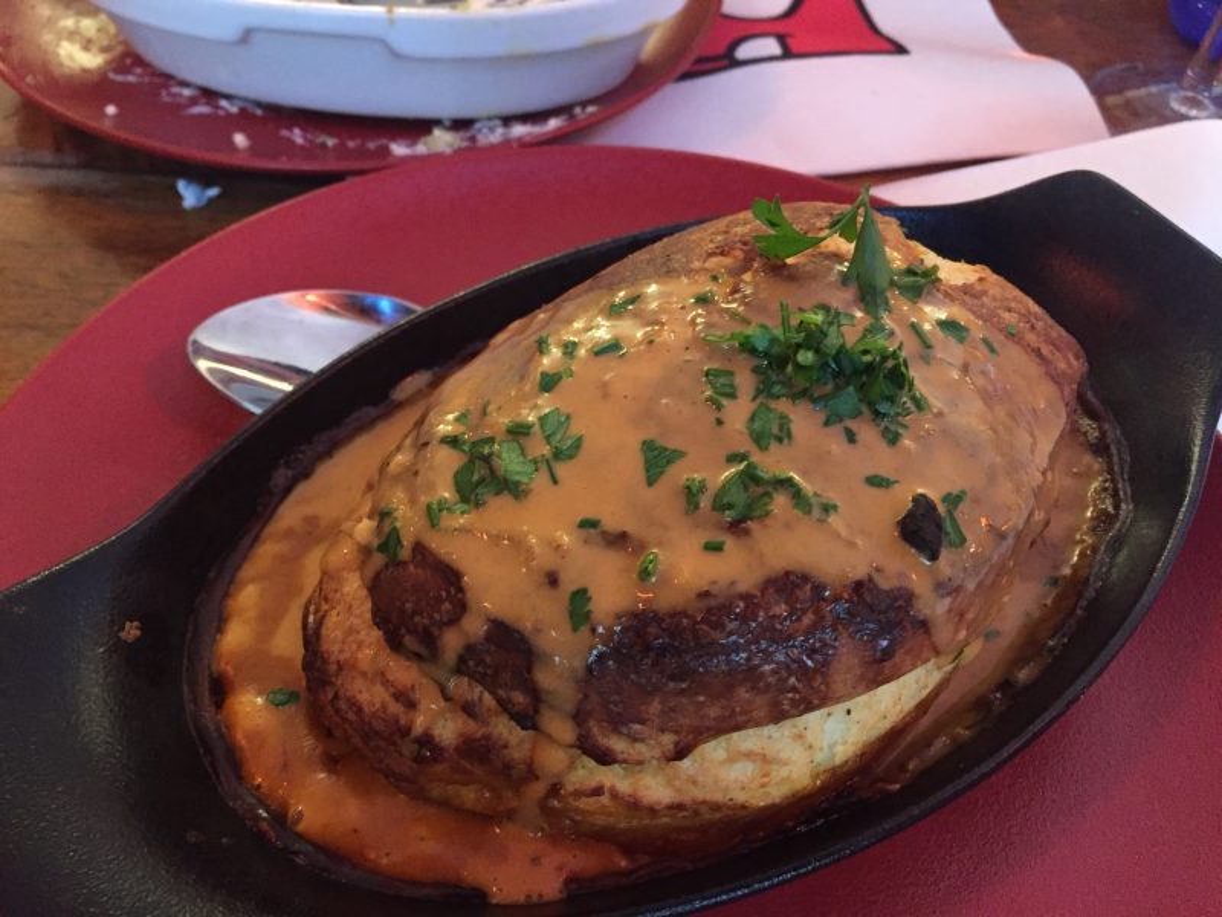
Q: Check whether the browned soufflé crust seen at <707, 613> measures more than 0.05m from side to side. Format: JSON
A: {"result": true}
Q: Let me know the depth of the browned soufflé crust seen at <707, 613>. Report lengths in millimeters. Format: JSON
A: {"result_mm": 254}
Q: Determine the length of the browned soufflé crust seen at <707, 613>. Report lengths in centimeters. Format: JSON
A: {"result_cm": 14.5}
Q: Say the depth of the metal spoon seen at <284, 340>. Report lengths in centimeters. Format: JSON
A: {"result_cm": 36.8}
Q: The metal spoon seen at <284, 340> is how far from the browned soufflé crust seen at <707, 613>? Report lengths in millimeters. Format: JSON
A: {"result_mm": 157}
